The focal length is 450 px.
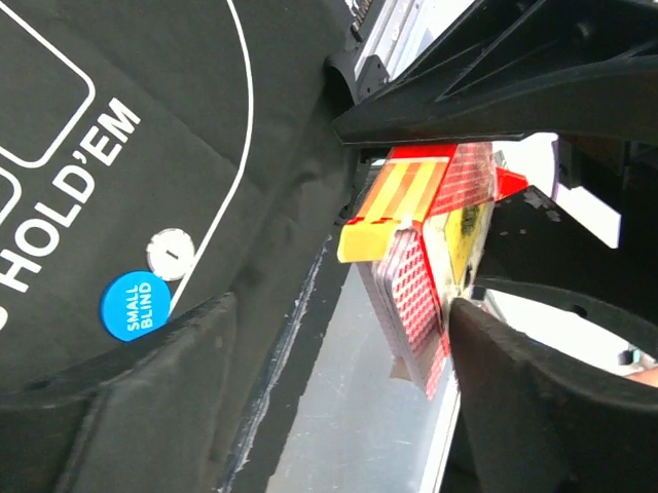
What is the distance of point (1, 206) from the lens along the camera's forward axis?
25.6 cm

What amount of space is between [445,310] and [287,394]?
0.337 metres

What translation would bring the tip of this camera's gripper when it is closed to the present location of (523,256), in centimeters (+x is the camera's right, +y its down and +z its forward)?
(7.6, -1.5, 2.7)

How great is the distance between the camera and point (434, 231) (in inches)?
5.08

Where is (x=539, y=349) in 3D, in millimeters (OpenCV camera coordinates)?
(46, 22, 94)

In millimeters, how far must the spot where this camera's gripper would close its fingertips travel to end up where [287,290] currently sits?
298

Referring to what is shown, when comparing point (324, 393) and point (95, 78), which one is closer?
point (95, 78)

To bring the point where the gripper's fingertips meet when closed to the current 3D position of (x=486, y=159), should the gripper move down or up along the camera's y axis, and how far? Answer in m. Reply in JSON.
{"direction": "up", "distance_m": 0.051}

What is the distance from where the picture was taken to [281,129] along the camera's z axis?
425mm

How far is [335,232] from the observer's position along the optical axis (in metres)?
0.498

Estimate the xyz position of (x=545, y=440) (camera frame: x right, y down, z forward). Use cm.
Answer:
(3.8, 3.4, 7.5)

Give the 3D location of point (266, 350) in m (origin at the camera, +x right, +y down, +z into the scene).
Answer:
(-0.059, 0.099, 0.425)

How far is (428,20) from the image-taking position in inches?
25.31

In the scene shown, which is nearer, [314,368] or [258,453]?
[258,453]

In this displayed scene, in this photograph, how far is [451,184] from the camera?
0.447ft

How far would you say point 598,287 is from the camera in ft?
0.515

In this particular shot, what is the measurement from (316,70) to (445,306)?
1.233 feet

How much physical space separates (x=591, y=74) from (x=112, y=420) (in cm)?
12.4

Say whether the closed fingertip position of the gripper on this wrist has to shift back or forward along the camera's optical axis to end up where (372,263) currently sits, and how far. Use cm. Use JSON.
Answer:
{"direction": "back", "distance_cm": 3.7}

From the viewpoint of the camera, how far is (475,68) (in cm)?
13.6

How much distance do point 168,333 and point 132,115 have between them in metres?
0.253

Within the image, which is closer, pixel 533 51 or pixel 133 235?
pixel 533 51

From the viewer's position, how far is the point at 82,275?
0.957 feet

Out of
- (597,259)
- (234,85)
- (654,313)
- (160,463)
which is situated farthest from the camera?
(234,85)

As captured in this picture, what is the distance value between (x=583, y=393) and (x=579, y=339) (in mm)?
1256

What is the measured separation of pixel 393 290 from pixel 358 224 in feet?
0.063

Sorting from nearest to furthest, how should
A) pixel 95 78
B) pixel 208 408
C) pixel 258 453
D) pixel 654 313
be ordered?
pixel 208 408 < pixel 654 313 < pixel 95 78 < pixel 258 453
